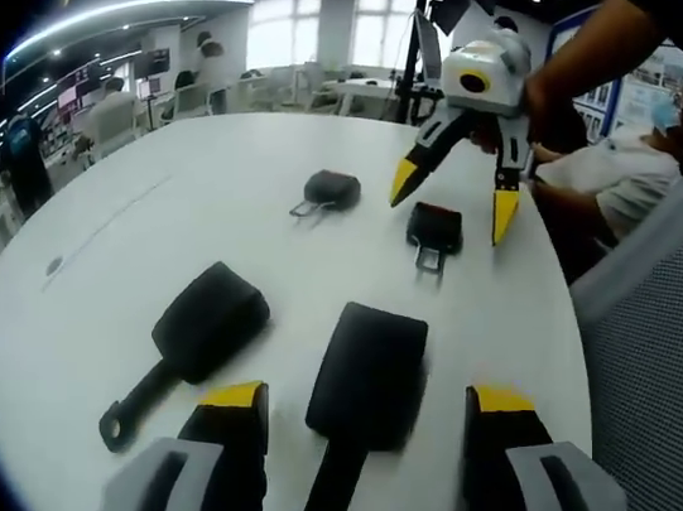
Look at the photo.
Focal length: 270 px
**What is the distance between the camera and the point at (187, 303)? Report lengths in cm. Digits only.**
16

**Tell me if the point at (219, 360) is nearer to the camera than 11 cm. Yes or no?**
no

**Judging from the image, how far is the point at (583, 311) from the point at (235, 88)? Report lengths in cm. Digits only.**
434

